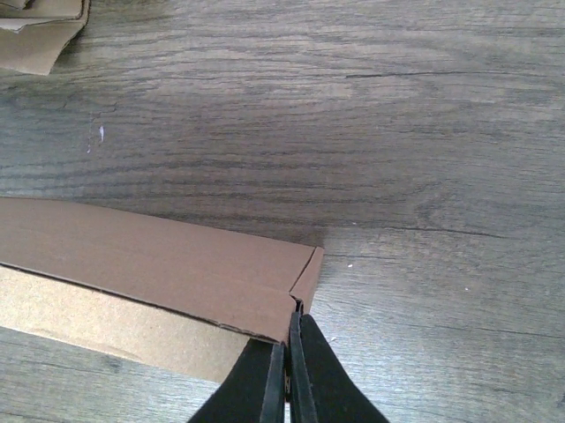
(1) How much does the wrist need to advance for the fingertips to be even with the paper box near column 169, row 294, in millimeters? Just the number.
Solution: 8
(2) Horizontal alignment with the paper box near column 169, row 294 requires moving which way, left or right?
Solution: left
